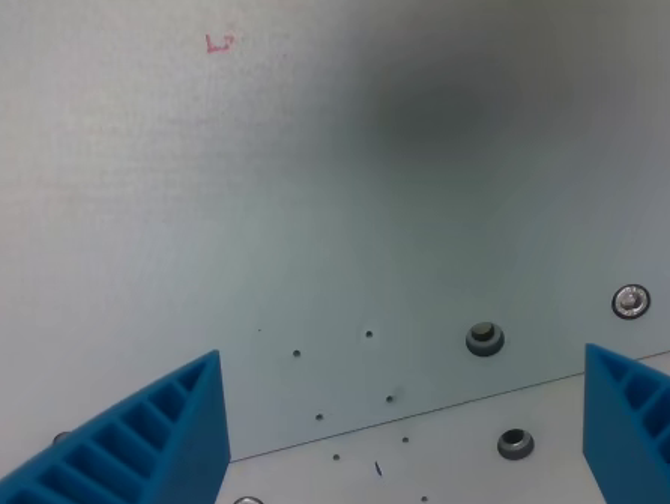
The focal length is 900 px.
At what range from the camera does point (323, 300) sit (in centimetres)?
47.9

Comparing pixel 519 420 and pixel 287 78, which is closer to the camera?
pixel 287 78

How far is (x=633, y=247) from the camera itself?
0.46 meters

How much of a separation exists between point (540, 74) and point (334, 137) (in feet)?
0.33

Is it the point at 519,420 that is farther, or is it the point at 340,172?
the point at 519,420

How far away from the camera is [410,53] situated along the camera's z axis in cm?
42.5

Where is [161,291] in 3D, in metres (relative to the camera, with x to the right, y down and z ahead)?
(-0.090, 0.021, 0.480)

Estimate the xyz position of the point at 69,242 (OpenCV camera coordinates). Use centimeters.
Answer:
(-13.3, -0.4, 47.2)

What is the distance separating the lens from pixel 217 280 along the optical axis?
476 mm

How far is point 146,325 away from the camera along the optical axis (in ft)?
1.60

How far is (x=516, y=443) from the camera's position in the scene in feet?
1.69

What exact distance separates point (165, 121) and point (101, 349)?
0.438 feet

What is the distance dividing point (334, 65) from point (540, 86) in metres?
0.10

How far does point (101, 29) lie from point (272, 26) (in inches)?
3.04

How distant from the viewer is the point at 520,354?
0.49 m

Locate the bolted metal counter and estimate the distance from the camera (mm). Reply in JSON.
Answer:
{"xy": [135, 205], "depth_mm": 462}

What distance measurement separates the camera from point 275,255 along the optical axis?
46.9 cm
